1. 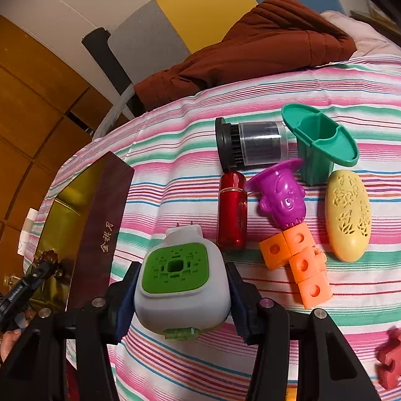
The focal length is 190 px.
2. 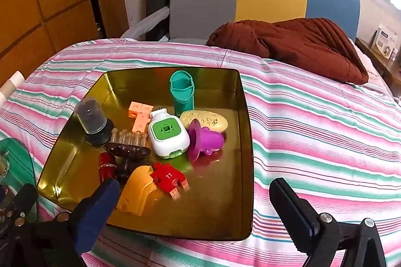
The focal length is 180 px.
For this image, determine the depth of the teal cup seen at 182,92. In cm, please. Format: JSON {"estimate_cm": 26.0}
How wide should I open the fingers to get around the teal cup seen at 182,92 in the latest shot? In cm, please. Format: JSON {"estimate_cm": 3.5}
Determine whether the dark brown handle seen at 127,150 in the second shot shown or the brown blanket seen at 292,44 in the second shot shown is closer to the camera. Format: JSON {"estimate": "dark brown handle"}
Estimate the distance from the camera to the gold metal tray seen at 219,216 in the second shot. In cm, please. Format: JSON {"estimate_cm": 19.7}
